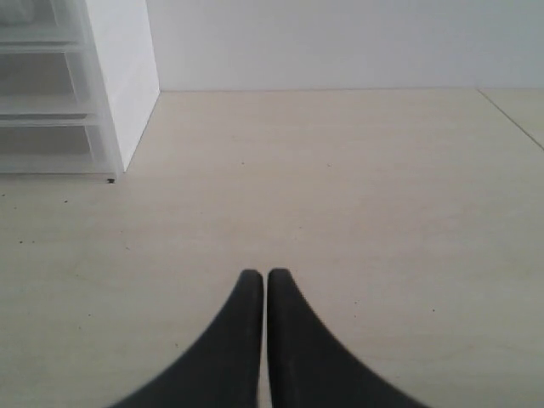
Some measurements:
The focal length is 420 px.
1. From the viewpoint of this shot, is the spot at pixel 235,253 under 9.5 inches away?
nope
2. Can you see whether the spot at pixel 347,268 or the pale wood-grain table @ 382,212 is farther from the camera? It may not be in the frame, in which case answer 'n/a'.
the pale wood-grain table @ 382,212
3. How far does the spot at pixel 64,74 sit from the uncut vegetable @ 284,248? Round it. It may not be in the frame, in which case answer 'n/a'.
n/a
